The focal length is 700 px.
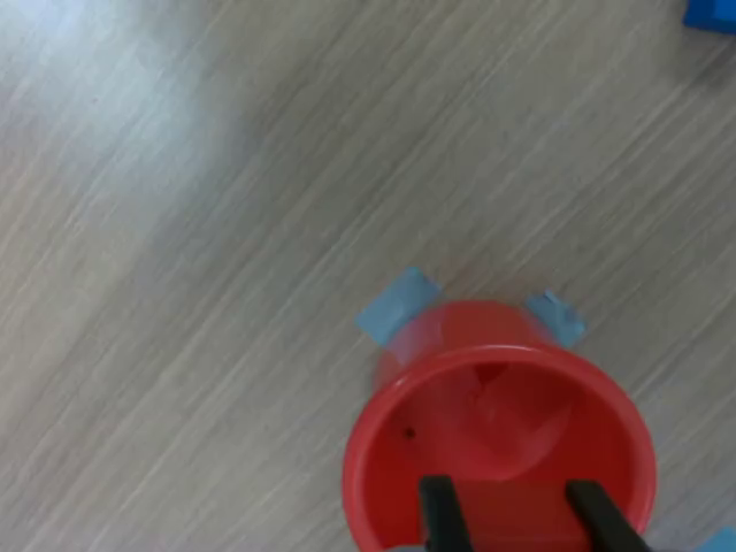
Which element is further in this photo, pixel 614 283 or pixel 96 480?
pixel 96 480

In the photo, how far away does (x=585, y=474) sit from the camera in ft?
0.824

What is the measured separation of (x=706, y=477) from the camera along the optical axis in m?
0.294

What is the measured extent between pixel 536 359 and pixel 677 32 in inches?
5.23

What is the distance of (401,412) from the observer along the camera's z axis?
0.277m

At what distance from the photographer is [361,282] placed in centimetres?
27.6

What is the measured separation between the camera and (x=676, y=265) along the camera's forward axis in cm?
27.0

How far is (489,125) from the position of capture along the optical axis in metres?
0.259

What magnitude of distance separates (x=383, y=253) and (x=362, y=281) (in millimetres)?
14

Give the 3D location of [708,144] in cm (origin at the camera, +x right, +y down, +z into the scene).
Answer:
(12.4, -4.9, 25.8)

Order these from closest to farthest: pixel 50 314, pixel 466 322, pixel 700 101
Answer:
pixel 466 322, pixel 700 101, pixel 50 314

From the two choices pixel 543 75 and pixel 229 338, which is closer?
pixel 543 75

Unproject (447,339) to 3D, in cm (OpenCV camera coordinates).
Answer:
(2.5, 1.9, 21.7)

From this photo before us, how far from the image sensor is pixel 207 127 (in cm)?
26.2

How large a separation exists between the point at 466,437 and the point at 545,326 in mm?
55

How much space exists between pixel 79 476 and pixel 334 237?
0.498ft

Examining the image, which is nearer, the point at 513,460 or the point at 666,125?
the point at 666,125

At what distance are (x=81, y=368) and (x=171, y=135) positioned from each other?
0.340 ft

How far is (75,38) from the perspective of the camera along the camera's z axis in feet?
0.836

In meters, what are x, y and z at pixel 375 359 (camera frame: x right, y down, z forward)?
(0.004, 0.033, 0.284)

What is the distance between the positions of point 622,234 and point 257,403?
159 millimetres

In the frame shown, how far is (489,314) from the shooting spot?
24.7 centimetres

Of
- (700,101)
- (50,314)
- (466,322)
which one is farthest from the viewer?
(50,314)
